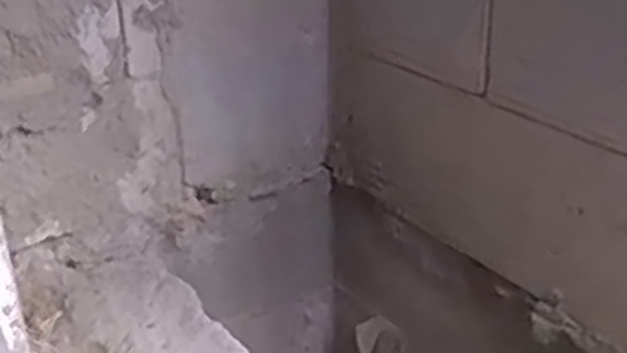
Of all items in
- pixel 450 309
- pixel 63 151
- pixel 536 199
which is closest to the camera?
pixel 536 199

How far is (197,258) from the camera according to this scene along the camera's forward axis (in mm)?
1140

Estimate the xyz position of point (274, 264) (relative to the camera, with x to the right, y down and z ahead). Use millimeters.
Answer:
(-55, 125, 1231)

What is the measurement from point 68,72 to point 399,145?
0.40 m

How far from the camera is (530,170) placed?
87.3 centimetres

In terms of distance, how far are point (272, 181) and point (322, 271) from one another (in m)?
0.18

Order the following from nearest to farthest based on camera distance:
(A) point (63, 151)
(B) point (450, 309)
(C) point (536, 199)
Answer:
(C) point (536, 199) → (A) point (63, 151) → (B) point (450, 309)

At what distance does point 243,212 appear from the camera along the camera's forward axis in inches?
45.80

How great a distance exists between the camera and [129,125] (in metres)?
1.02

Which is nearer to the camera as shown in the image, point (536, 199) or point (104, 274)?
point (536, 199)

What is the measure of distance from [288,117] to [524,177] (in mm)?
369

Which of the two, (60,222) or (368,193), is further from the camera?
(368,193)

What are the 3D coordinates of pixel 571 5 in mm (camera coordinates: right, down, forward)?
(265, -175, 875)

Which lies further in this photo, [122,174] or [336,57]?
[336,57]

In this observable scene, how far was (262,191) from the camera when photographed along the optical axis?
3.804 feet

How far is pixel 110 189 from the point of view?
3.355 feet

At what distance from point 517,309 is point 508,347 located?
51 mm

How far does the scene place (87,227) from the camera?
1016 mm

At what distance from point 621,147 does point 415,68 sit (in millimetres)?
308

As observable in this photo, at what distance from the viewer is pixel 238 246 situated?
1.18m

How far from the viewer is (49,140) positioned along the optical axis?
95.0cm

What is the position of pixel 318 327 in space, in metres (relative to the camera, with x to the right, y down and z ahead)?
(0.007, 0.221, 1.272)

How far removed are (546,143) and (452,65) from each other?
164mm
